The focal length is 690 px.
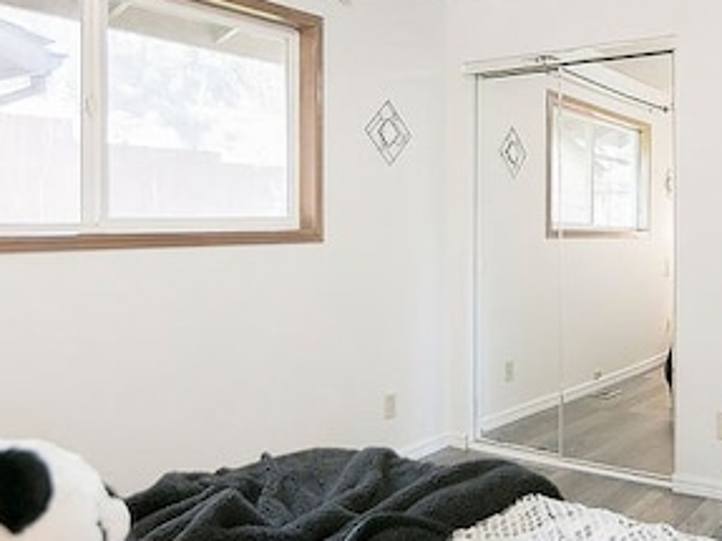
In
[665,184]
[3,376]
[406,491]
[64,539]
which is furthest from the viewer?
[665,184]

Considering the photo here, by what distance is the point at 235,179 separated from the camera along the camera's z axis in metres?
3.12

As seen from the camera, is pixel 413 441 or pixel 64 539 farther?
pixel 413 441

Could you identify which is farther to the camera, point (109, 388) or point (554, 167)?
point (554, 167)

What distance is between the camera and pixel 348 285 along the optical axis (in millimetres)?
3432

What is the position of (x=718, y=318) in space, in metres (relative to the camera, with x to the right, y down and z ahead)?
(1.62, 0.22, 2.85)

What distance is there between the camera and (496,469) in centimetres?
175

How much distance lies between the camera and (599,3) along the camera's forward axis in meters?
3.20

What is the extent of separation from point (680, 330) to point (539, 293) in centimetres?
95

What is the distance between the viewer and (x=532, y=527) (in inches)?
61.2

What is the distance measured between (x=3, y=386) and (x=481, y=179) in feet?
7.85

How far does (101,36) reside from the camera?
2674 mm

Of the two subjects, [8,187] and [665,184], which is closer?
[8,187]

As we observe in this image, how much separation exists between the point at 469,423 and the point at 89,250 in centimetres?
220

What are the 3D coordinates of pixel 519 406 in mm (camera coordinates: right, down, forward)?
(934, 784, 3894)

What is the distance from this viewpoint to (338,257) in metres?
3.38

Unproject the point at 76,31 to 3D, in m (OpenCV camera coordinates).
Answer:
(-0.94, -0.84, 2.65)

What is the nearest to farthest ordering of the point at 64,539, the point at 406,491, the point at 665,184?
the point at 64,539, the point at 406,491, the point at 665,184

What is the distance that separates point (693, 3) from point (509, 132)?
1213mm

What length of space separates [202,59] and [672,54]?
2.08m

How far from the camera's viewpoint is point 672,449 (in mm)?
3195

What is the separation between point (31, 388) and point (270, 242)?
102 centimetres

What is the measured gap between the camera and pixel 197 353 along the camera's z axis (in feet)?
9.51
